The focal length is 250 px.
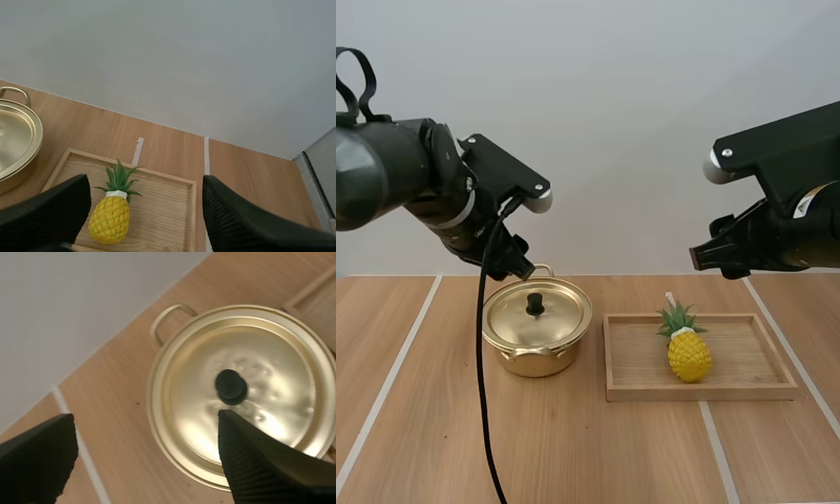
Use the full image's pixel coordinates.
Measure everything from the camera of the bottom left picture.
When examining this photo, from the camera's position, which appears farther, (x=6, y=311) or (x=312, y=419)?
(x=6, y=311)

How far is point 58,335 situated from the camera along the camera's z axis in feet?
1.10

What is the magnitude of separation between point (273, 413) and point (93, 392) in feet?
0.87

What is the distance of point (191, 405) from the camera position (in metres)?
0.24

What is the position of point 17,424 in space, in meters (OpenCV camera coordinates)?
(-0.250, 0.077, 0.425)

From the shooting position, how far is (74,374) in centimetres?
40.7

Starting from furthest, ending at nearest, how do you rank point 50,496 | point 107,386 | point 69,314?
point 107,386 → point 69,314 → point 50,496

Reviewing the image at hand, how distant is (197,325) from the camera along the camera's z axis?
10.13 inches

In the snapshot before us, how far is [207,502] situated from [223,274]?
0.973 ft

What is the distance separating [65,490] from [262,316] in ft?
1.11

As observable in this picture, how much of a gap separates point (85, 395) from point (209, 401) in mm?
226

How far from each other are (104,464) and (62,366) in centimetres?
16.0

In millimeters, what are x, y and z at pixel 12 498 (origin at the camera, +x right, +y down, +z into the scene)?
(-45, 35, 74)

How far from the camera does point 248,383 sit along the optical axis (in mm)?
221

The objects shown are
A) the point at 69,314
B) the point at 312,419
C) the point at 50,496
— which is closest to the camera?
the point at 50,496

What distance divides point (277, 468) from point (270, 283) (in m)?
0.32

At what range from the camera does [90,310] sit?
0.33 m

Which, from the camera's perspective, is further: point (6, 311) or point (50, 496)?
point (6, 311)

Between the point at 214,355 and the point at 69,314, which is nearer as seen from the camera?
the point at 214,355

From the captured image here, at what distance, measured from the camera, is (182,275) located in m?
0.37

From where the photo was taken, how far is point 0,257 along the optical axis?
232mm

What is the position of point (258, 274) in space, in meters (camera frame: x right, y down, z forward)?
(0.123, -0.141, 0.329)

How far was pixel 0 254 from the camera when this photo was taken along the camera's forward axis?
0.757ft
